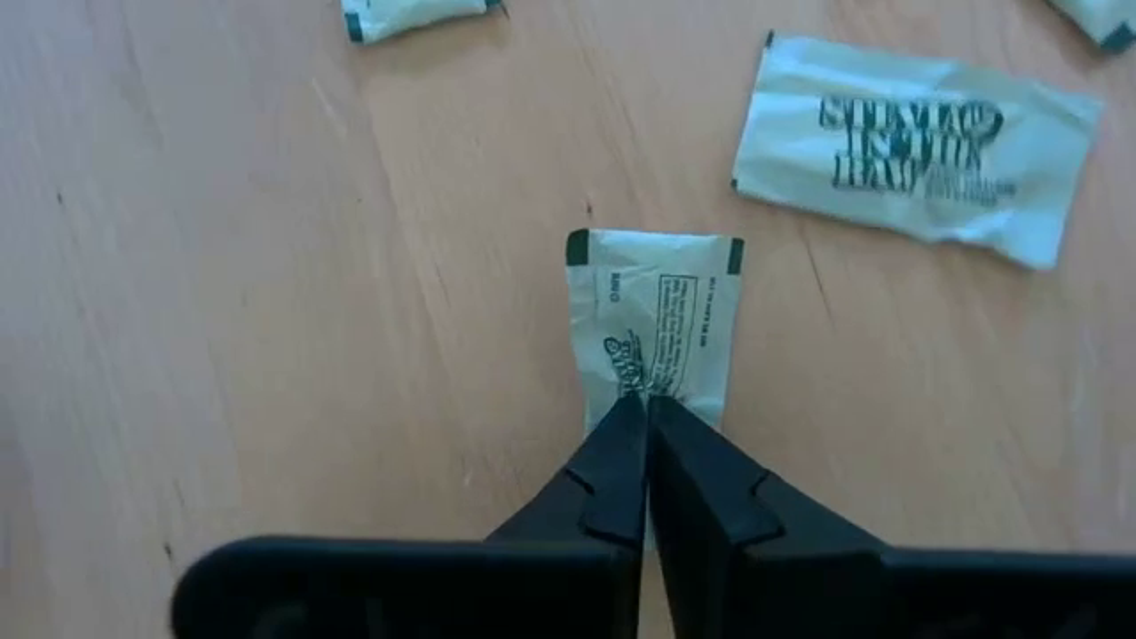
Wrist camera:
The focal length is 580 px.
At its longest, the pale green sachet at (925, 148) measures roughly 0.060 m.
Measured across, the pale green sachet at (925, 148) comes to 0.033 m.
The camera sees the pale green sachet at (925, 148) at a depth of 0.104 m.
